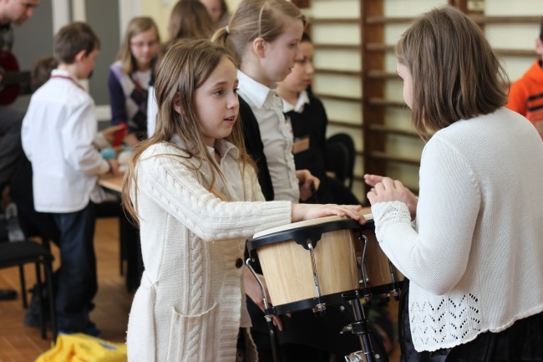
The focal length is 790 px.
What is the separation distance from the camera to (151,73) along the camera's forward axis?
5.24 meters

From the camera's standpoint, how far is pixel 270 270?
1.90m

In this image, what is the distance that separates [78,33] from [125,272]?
1822 millimetres

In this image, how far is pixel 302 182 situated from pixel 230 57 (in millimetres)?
756

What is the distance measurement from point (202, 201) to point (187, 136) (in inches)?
9.6

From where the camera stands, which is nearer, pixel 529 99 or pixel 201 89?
pixel 201 89

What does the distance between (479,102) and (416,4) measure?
12.4 feet

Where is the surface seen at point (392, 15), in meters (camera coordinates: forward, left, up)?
(5.61, -0.85, 1.17)

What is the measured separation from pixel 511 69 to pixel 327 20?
1.92m

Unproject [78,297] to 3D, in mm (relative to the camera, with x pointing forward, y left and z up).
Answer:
(4285, 1043, -626)

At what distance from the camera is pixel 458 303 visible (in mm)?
1713

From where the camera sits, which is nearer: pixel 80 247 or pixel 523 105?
pixel 523 105

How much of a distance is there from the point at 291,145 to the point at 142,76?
2726 millimetres

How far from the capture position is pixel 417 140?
18.1 feet

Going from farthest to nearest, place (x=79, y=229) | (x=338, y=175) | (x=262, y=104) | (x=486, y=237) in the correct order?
(x=338, y=175) → (x=79, y=229) → (x=262, y=104) → (x=486, y=237)

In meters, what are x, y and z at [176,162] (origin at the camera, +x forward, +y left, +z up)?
(2.04, 0.24, 0.05)

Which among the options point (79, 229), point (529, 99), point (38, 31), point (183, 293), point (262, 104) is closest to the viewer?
point (183, 293)

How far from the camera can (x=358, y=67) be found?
19.8ft

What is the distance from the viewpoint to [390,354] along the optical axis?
12.6 feet

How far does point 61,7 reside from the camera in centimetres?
764

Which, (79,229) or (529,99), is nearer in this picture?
(529,99)

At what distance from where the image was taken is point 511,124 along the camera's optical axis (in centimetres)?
173

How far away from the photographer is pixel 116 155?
4.51 m
